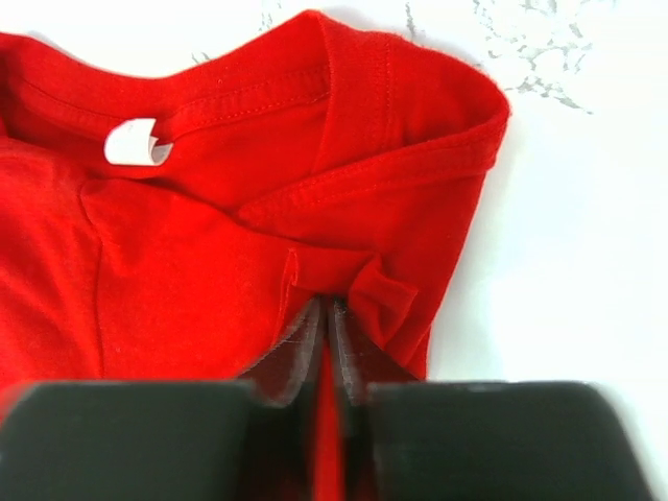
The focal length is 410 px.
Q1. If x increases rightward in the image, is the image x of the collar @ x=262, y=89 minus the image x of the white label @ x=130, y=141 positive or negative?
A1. positive

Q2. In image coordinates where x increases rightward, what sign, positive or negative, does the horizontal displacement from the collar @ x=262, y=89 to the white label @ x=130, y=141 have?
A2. negative

